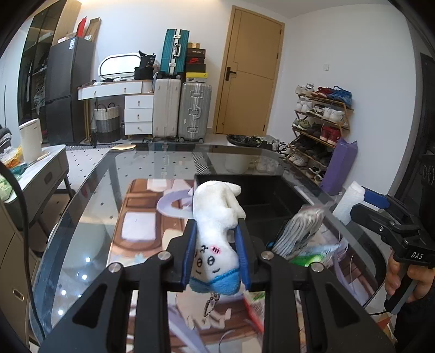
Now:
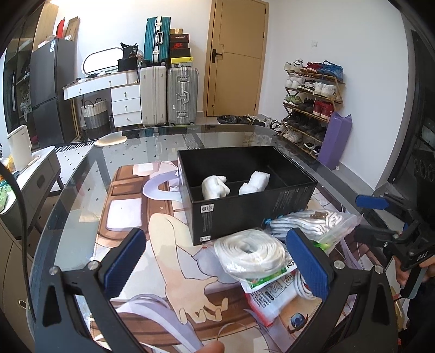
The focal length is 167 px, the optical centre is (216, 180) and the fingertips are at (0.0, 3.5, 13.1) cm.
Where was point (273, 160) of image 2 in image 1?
[279, 189]
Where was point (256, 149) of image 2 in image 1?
[265, 178]
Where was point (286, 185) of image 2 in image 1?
[290, 213]
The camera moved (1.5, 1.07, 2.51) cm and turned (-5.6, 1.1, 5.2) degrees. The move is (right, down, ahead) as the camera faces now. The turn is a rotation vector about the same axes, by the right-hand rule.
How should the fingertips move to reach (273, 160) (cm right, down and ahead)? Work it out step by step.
Same point in image 1: (279, 189)
Lens distortion: small
Without the rotation = (279, 189) rotated by (5.6, -1.1, -5.2) degrees = (275, 167)
Parallax in y = 167 - 160 = 7 px, too small to triangulate
Depth by eye ≈ 29.2 cm
Right of the camera ≈ 10.5 cm
Down from the camera ≈ -3.6 cm
Offset = (right, down, depth) - fingertips = (10.5, -3.6, 29.2) - (0.0, 3.5, 13.1) = (10.5, -7.1, 16.1) cm
Would closing now pinch that exact spot? no
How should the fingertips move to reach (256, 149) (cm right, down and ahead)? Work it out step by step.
Same point in image 1: (265, 178)
Lens distortion: small
Without the rotation = (265, 178) rotated by (5.6, -1.1, -5.2) degrees = (261, 157)
Parallax in y = 157 - 149 = 8 px, too small to triangulate
Depth by eye ≈ 28.3 cm
Right of the camera ≈ 7.1 cm
Down from the camera ≈ -5.5 cm
Offset = (right, down, depth) - fingertips = (7.1, -5.5, 28.3) - (0.0, 3.5, 13.1) = (7.1, -9.0, 15.2) cm
Would closing now pinch that exact spot? no
